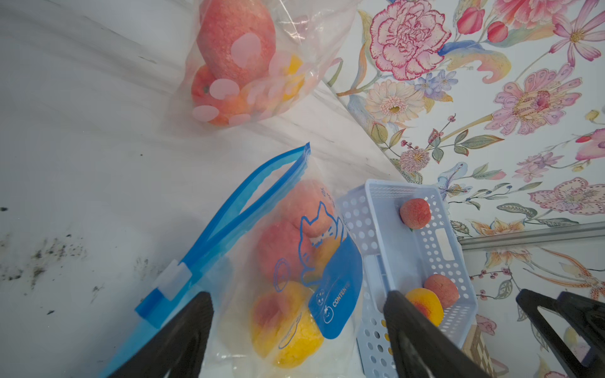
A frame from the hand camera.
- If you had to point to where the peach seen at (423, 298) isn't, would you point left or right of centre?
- left
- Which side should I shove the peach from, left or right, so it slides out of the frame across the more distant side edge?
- right
